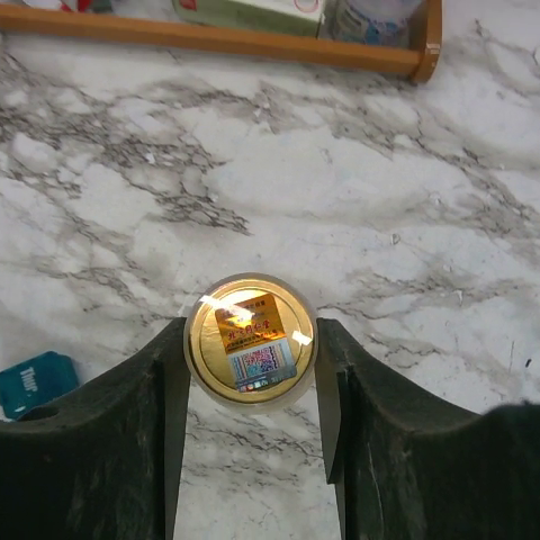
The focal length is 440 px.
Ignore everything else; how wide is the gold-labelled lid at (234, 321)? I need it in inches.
1.5
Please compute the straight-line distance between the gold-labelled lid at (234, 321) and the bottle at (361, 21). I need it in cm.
27.6
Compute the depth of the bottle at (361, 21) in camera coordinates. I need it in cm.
31.2
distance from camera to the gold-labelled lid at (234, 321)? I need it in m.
0.128
